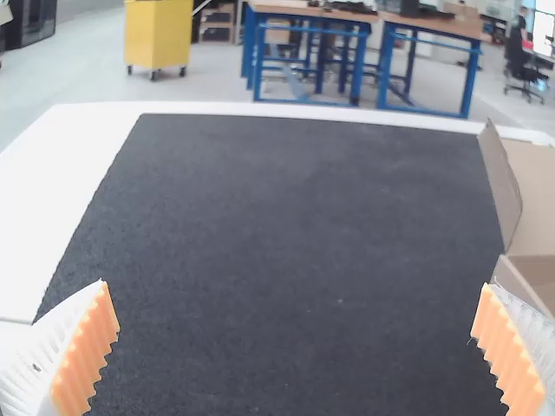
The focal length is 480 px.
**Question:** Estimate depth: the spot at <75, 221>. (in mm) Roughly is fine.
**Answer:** Roughly 521 mm

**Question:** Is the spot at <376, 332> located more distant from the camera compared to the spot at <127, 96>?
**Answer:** No

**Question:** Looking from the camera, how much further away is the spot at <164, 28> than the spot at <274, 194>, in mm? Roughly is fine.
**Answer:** Roughly 3903 mm

